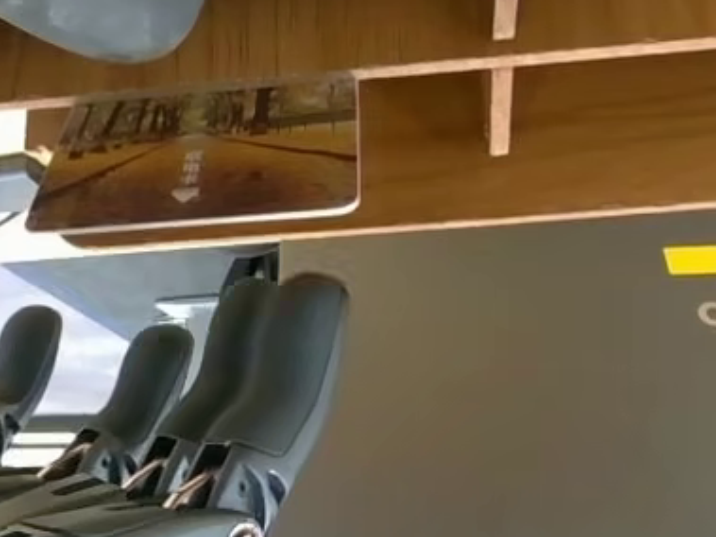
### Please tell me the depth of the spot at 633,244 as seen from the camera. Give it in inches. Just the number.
12.9

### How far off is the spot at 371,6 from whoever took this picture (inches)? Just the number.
5.9

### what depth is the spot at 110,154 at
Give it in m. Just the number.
0.138

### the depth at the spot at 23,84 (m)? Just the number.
0.151

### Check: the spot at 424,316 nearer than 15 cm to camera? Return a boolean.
False

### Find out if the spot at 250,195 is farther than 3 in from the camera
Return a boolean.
True

